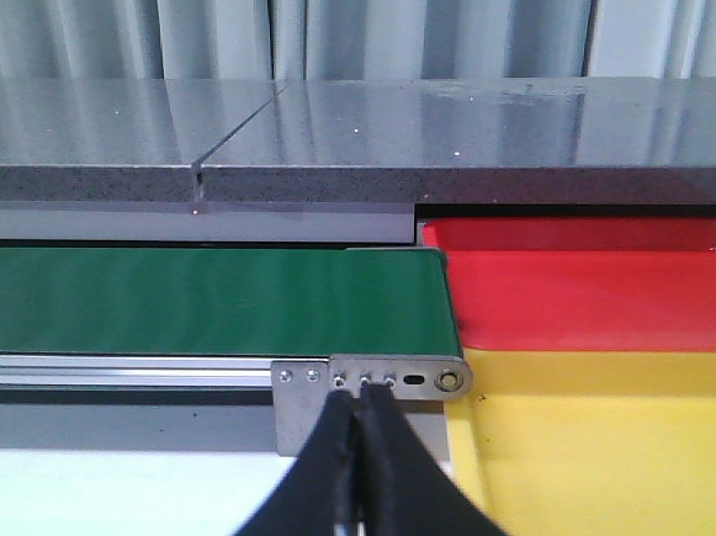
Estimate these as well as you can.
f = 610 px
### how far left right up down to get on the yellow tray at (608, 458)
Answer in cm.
14.5 cm right, then 16.0 cm down

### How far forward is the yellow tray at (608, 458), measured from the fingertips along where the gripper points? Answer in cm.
about 20.1 cm

